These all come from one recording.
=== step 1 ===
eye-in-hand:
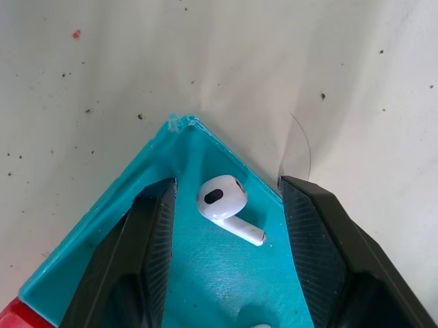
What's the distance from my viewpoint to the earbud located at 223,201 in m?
0.092

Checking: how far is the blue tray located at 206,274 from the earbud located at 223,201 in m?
0.043

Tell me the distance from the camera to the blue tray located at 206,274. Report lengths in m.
0.117

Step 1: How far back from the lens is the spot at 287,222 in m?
0.105

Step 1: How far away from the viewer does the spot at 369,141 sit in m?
0.108

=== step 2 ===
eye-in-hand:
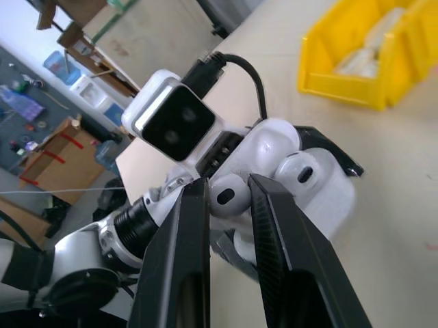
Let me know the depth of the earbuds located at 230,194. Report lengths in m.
0.099

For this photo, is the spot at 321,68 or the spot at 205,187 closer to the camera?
spot at 205,187

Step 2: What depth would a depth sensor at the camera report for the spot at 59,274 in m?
0.259

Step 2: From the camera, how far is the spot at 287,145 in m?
0.127

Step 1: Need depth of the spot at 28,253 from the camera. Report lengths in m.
0.108

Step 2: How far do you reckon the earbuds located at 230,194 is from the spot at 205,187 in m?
0.015

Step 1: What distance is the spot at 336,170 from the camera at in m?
0.110

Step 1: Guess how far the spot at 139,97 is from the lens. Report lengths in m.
0.097

